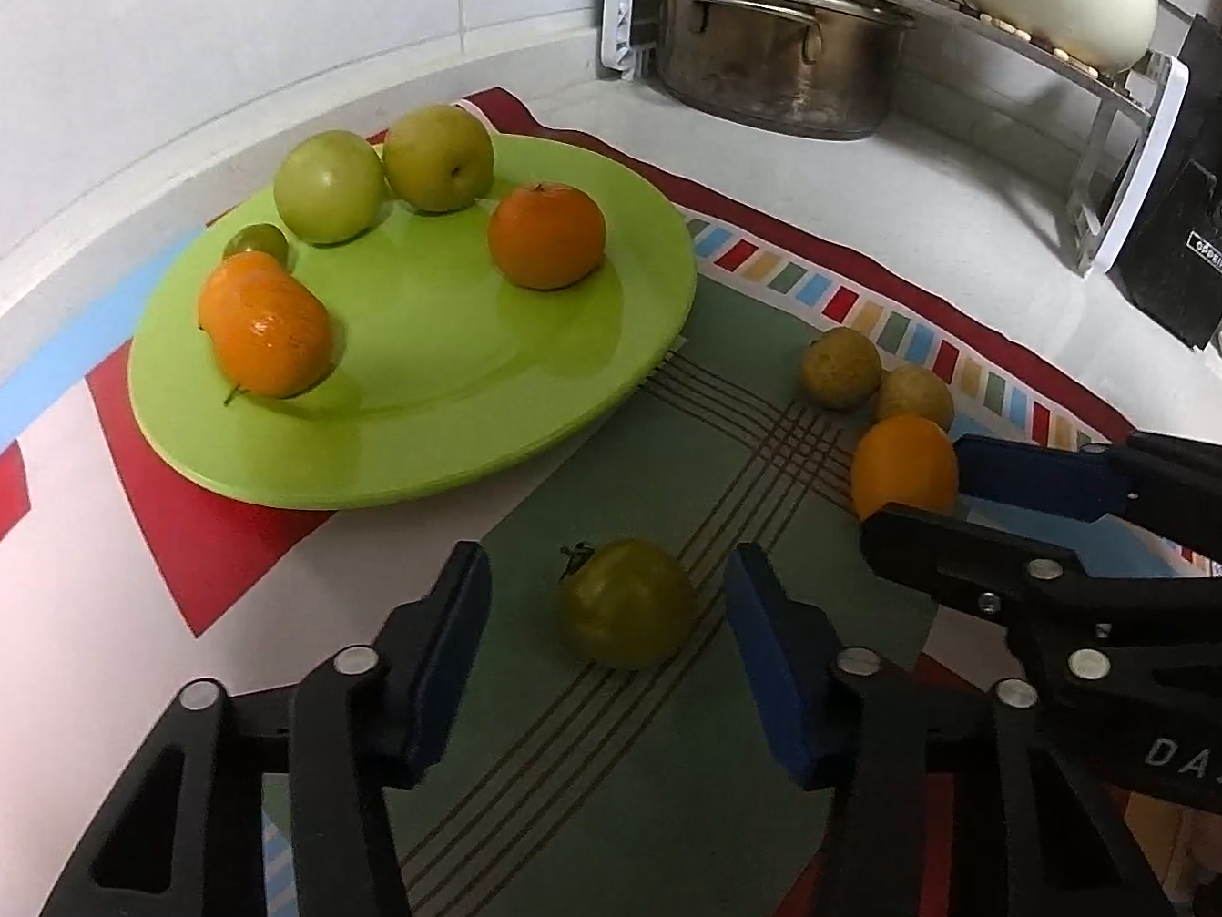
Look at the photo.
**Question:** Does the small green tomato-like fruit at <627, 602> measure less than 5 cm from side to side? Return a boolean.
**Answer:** True

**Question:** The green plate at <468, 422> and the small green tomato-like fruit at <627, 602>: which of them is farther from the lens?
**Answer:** The green plate, by depth.

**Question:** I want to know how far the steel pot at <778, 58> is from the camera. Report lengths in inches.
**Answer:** Depth: 11.8 in.

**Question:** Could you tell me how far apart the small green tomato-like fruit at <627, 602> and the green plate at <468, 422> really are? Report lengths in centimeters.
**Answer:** approx 6.6 cm

